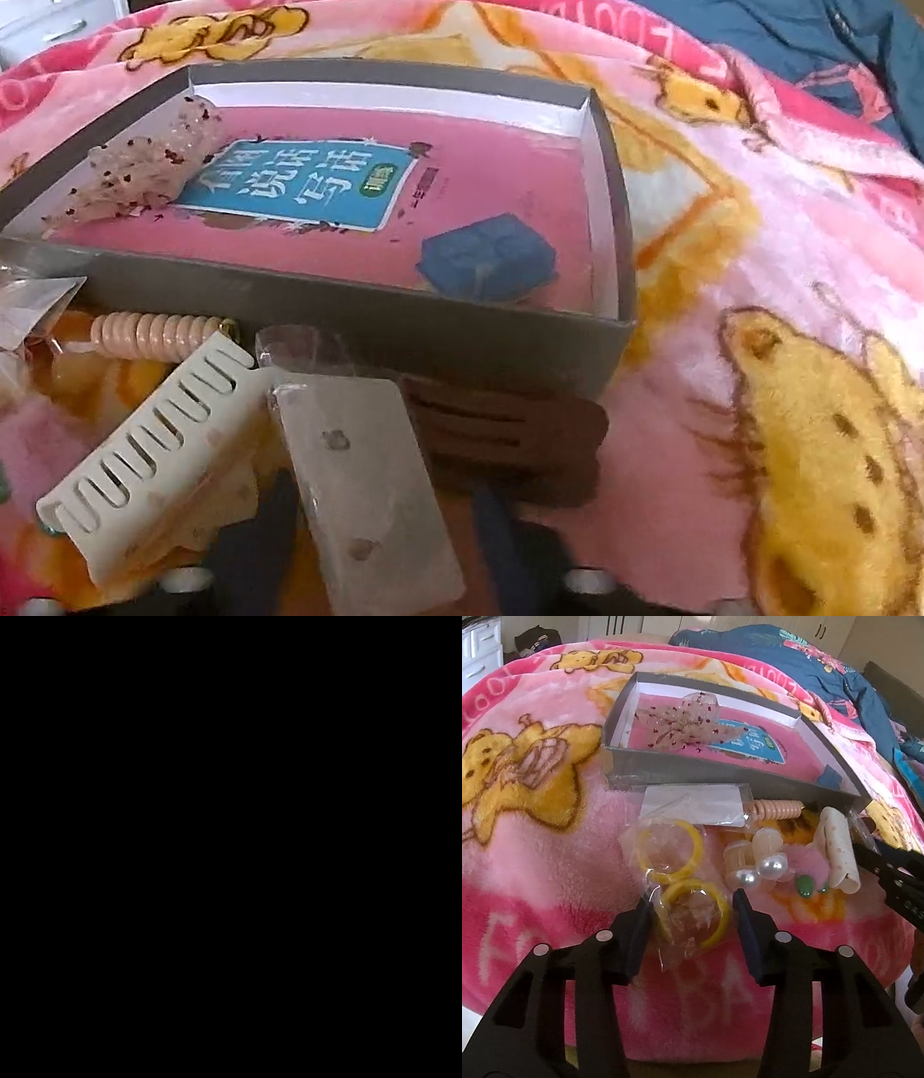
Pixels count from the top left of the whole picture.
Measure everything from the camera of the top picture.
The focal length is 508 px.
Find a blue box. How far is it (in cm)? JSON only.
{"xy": [488, 260], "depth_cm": 16.9}
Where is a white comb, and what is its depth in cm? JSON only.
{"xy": [144, 451], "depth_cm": 11.5}
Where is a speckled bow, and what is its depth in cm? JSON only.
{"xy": [144, 171], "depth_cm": 23.1}
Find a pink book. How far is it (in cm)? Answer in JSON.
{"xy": [310, 186], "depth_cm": 24.8}
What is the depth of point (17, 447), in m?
0.119
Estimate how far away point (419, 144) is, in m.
0.284
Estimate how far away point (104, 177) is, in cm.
23.0
